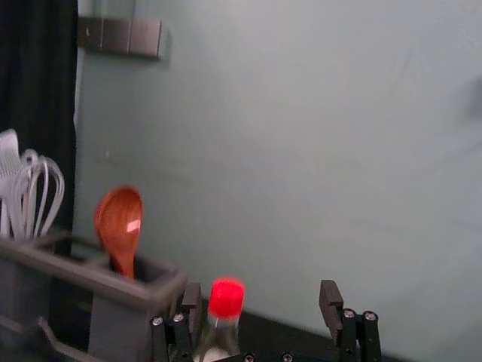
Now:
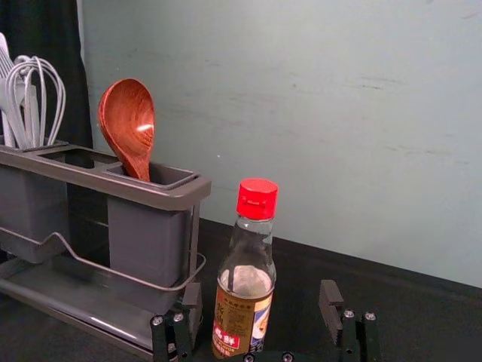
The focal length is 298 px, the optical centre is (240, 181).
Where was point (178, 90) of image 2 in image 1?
[162, 155]
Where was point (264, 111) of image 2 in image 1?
[241, 180]
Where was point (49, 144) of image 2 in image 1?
[43, 233]
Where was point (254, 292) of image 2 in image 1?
out of view
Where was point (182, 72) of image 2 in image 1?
[167, 140]
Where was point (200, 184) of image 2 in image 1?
[178, 282]
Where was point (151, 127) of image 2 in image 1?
[138, 223]
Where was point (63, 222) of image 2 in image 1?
[45, 304]
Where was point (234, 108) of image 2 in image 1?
[214, 176]
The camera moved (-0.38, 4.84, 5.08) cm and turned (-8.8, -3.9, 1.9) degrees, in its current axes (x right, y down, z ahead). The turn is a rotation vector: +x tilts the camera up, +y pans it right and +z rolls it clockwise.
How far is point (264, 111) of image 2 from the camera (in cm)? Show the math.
In image 1: (241, 180)
Lens distortion: small
With the camera's turn undone = (241, 180) rotated by (8.8, 3.9, -1.9) degrees = (261, 133)
Disparity in y = 133 − 111 = 22 px
Pixels from centre = 133 − 181 = -48 px
Depth = (focal length × move down − pixels from centre × move ahead) / disparity = (298 × 4.84 − (-48) × 5.08) / 22 = (1442.32 − (-243.84)) / 22 = 1686.16 / 22 = 76.6 cm
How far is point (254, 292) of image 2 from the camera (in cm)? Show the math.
In image 1: out of view, so can't triangulate
Depth by eye ≈ 22.7 cm
